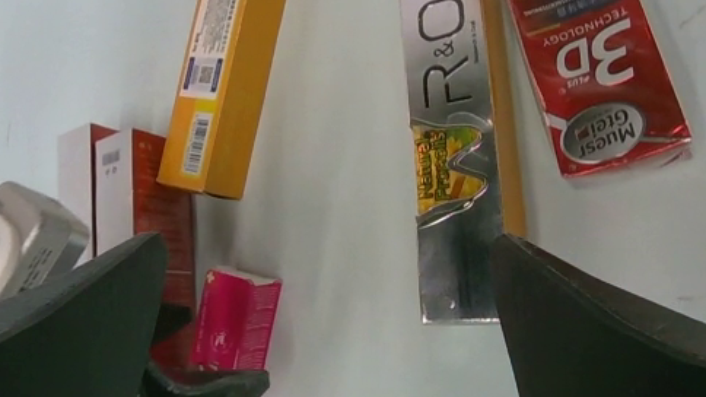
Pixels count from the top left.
Input: 20 cm forward along the gripper axis — would that still leave it short of the pink carton at (238, 301)?
Output: no
Input: Exercise: find the lateral displacement from the fingertips to the pink carton at (238, 301). Measure in centimeters.
Output: left: 5.7 cm
